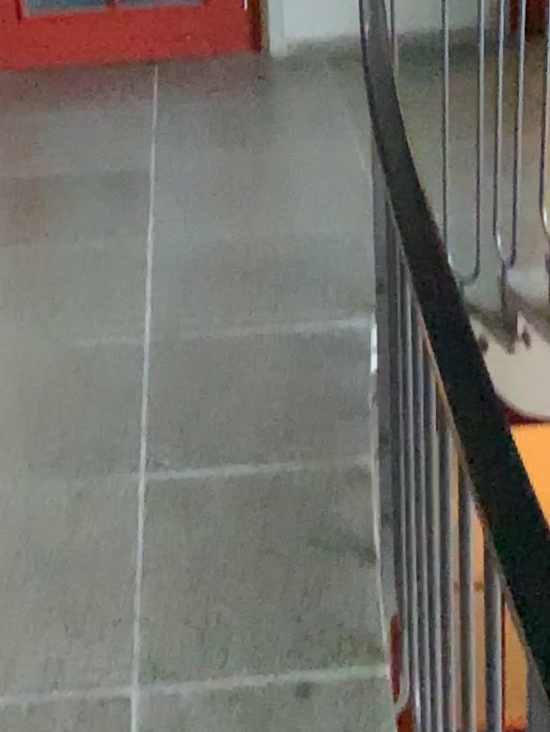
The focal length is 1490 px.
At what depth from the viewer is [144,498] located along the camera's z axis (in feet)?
9.89

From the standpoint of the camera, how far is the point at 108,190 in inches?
186

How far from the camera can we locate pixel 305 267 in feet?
13.4

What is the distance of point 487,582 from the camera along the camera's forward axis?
4.36 feet

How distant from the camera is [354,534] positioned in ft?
9.33

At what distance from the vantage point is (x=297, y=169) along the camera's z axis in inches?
190

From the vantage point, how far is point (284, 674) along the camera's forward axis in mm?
2459

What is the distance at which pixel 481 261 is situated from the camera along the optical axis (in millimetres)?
3444

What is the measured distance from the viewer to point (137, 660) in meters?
2.53
